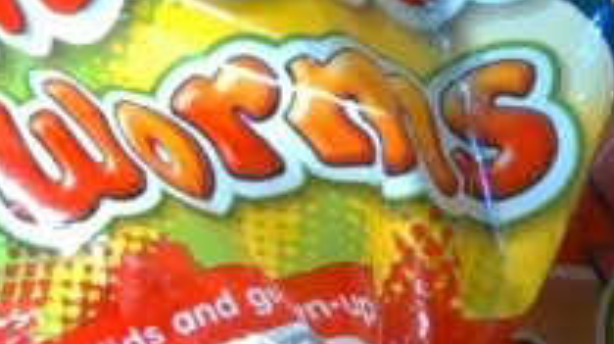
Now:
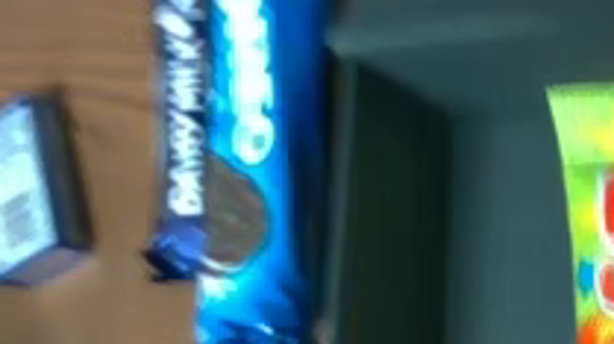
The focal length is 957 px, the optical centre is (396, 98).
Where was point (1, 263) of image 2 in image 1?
out of view
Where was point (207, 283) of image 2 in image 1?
out of view
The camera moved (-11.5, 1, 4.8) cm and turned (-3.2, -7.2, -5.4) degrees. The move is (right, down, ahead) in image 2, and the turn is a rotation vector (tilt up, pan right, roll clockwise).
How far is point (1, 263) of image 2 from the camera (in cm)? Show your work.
Same point in image 1: out of view, so can't triangulate
Depth ≈ 40.7 cm
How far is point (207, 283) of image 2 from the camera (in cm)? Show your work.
Same point in image 1: out of view, so can't triangulate
Depth ≈ 33.6 cm
